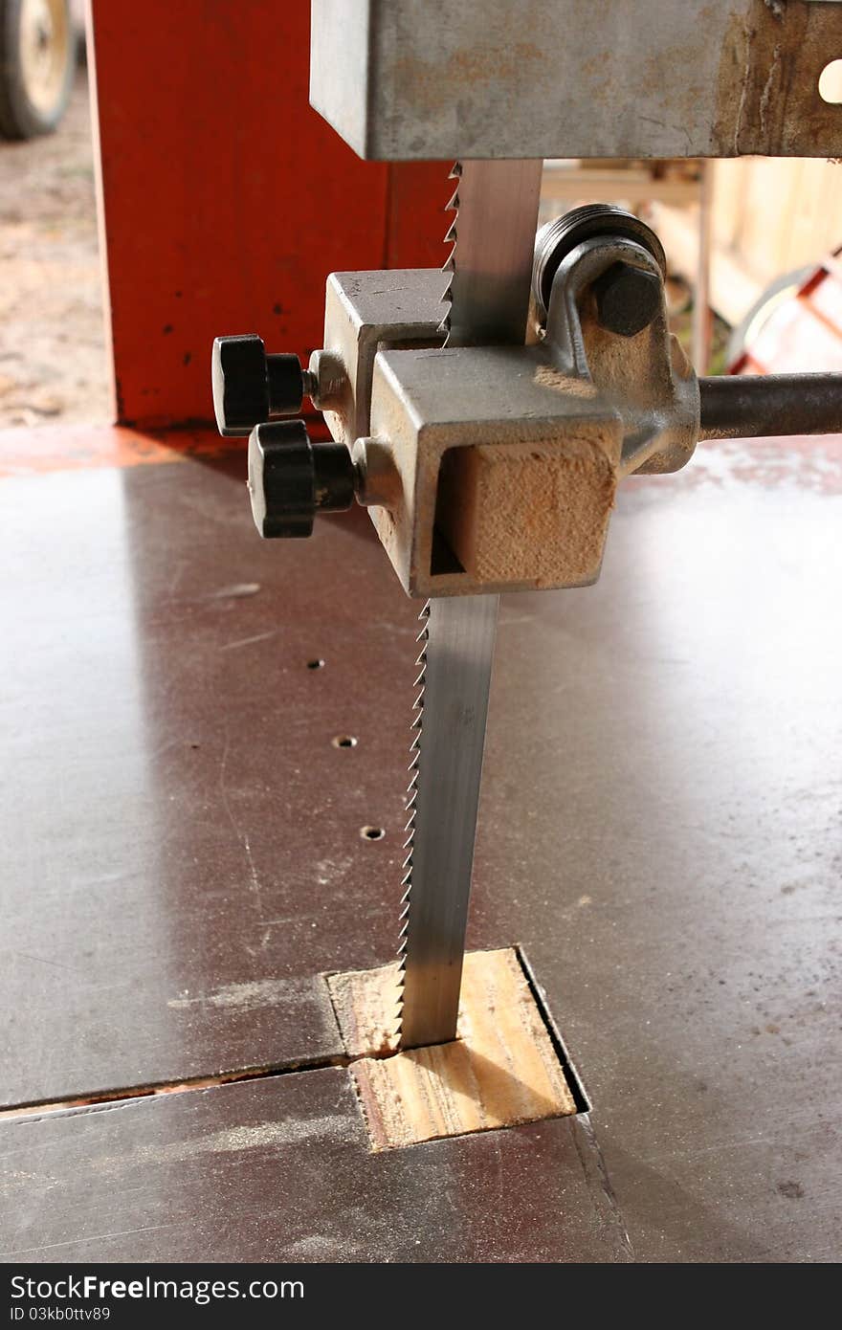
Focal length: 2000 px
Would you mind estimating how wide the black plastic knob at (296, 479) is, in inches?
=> About 1.5 in.
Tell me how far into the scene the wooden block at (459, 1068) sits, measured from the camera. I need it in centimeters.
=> About 83.5 cm.
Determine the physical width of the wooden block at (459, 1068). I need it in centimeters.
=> About 7.6 cm.
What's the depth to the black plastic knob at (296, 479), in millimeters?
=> About 662 mm.
